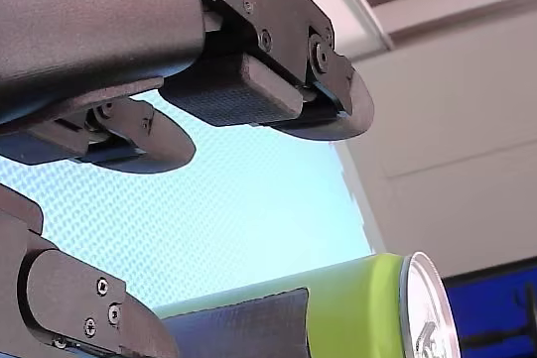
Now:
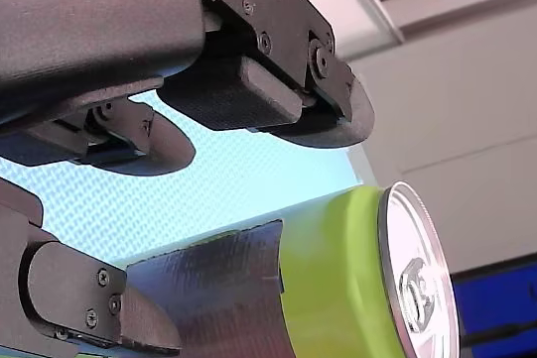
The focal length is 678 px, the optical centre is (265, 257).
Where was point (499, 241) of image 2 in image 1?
[485, 248]
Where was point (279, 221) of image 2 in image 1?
[304, 289]
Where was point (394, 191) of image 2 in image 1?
[413, 261]
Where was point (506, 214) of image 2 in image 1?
[493, 221]
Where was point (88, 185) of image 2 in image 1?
[102, 222]
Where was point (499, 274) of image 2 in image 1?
[485, 280]
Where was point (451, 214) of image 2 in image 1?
[437, 221]
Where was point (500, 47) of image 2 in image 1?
[490, 55]
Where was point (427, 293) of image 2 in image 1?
[437, 353]
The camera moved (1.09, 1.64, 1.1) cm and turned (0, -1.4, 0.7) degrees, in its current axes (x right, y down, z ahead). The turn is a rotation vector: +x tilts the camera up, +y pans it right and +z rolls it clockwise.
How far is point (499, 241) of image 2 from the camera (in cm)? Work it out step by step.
Same point in image 1: (485, 248)
Lens distortion: too large to triangulate
Depth by eye ≈ 247.2 cm
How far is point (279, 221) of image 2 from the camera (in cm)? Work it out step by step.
Same point in image 1: (304, 289)
Lens distortion: small
With the camera's turn undone = (304, 289) rotated by (0, 1.4, -0.7) degrees = (321, 288)
Shift in y = 288 − 221 = 67 px
Pixels from centre = 288 − 257 = 31 px
Depth = (focal length × move down − pixels from centre × move ahead) ÷ shift = (678 × 1.64 − 31 × 1.1) ÷ 67 = (1111.92 − 34.1) ÷ 67 = 1077.82 ÷ 67 = 16.1 cm
